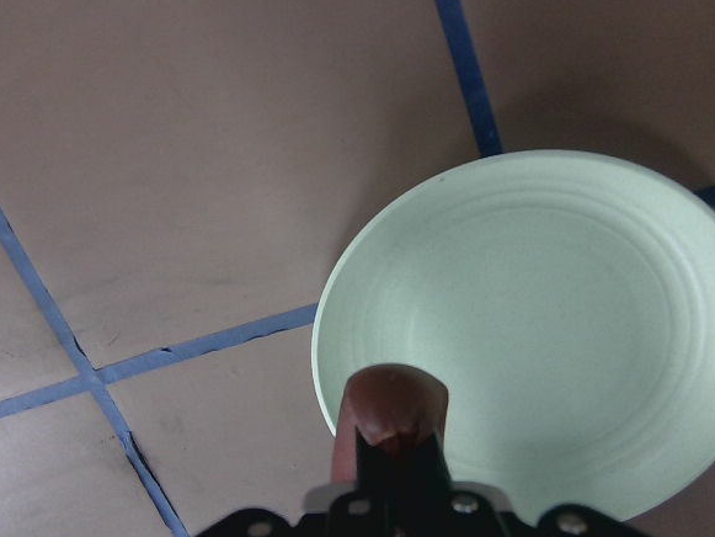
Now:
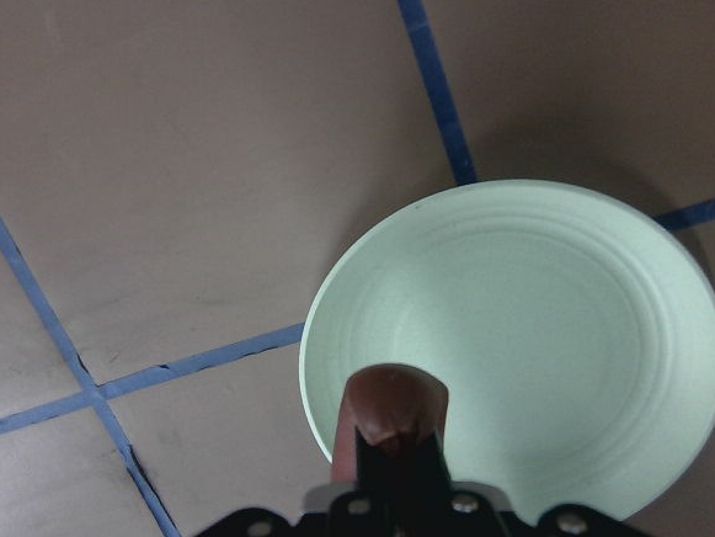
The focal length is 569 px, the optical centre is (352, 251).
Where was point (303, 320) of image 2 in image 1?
[315, 301]
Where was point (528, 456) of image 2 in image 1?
[548, 443]
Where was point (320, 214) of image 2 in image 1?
[334, 188]
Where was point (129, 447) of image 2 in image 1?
[129, 434]
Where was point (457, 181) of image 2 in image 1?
[481, 153]
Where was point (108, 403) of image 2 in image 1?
[107, 388]
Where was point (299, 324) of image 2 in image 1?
[311, 305]
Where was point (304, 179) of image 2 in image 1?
[317, 150]
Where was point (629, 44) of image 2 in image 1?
[671, 4]
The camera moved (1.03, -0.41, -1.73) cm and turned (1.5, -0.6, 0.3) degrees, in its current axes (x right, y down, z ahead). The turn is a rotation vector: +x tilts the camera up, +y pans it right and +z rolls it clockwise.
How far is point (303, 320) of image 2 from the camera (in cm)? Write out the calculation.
Same point in image 1: (315, 301)
Lens distortion: small
With the camera's turn undone = (315, 301) rotated by (-1.5, 0.6, -0.3) degrees = (321, 316)
Parallax in x = 321 - 303 = 18 px
Pixels from centre = 321 - 352 = -31 px
Depth = (focal length * move right - pixels from centre * move ahead) / parallax = (569 * 1.03 - (-31) * (-1.73)) / 18 = (586.07 - 53.63) / 18 = 532.44 / 18 = 29.6 cm
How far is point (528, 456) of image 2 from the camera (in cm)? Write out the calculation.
Same point in image 1: (548, 443)
Lens distortion: small
With the camera's turn undone = (548, 443) rotated by (-1.5, 0.6, -0.3) degrees = (558, 459)
Parallax in x = 558 - 528 = 30 px
Pixels from centre = 558 - 352 = 206 px
Depth = (focal length * move right - pixels from centre * move ahead) / parallax = (569 * 1.03 - 206 * (-1.73)) / 30 = (586.07 - (-356.38)) / 30 = 942.45 / 30 = 31.4 cm
